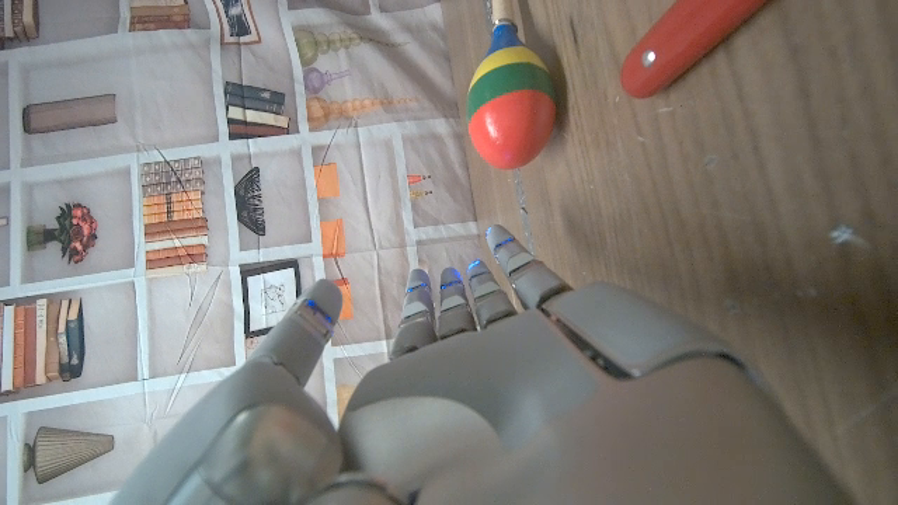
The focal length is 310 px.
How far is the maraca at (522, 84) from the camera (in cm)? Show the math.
Physical size ≈ 4.8 cm
Edges: (470, 84), (552, 84)
Apparent size = 552 − 470 = 82 px
Depth = focal length × physical size / apparent size = 310 × 4.8 / 82 = 18.1 cm
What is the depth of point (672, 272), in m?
0.127
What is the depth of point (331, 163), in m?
0.543
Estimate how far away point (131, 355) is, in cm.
50.1
